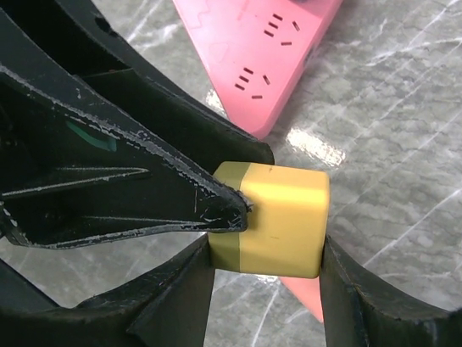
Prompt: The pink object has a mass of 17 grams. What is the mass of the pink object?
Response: The pink object has a mass of 17 grams.

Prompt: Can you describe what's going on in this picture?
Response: A black gripper is reaching in over a grey, marbled surface with lighter streaks, and there is a shiny yellow block at its fingertips. A pink object with small dark holes or marks lies nearby, and more dark gripper parts show at the bottom edge.

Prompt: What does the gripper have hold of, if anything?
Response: It is holding a shiny yellow block.

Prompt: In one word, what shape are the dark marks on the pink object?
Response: Oval

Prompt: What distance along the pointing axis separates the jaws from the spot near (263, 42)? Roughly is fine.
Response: ~0.15 m.

